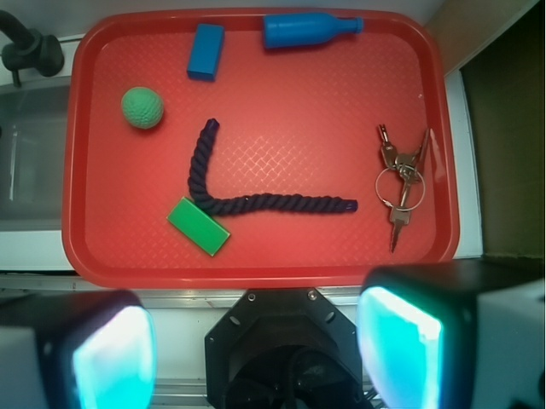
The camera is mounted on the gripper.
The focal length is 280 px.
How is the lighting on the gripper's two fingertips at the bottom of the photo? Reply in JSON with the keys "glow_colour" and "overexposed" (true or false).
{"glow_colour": "cyan", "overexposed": true}
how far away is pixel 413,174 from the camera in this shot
297 millimeters, roughly.
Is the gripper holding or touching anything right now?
No, the gripper doesn't appear to be holding or touching anything.
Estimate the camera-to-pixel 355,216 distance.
That's 297 millimeters.
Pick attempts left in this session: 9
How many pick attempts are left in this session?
There are 9 pick attempts left in this session.
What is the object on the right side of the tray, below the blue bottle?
A bunch of keys on a ring
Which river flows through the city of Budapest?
The Danube
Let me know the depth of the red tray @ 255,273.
It's about 279 millimeters away.
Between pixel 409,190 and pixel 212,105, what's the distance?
roughly 234 millimeters
